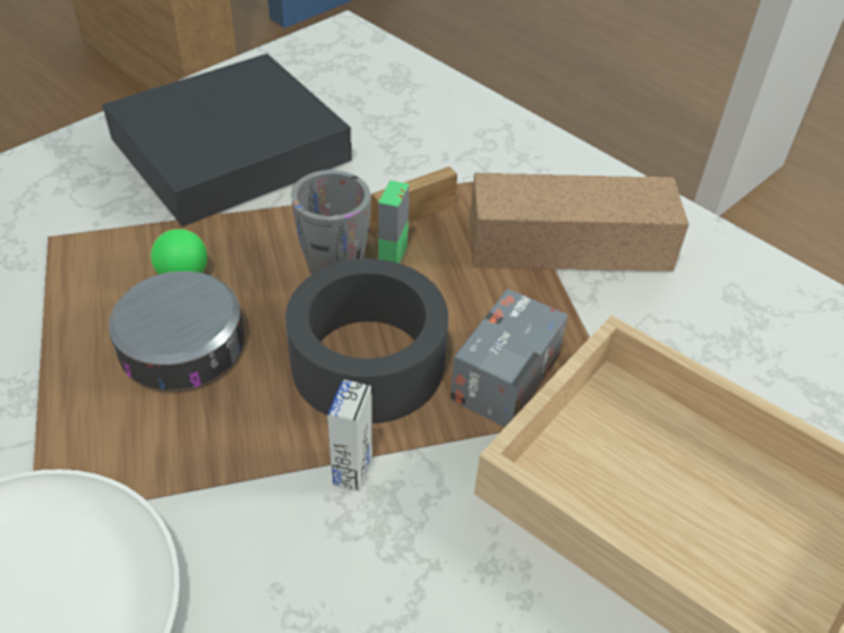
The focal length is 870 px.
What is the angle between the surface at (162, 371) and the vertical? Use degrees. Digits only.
0
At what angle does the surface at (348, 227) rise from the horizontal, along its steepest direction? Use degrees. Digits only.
88
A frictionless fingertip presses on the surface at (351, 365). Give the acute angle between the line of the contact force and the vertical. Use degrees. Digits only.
0
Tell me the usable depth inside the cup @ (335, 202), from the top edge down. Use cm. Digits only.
7
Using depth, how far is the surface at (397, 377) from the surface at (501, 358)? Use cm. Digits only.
7
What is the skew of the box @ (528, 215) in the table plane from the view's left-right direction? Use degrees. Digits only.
0
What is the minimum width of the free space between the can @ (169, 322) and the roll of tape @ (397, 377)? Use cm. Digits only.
3
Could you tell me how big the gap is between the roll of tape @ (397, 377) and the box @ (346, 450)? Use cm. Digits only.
2
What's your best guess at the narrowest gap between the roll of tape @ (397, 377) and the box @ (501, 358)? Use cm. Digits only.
1
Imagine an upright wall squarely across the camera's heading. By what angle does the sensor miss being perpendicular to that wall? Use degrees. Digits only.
44
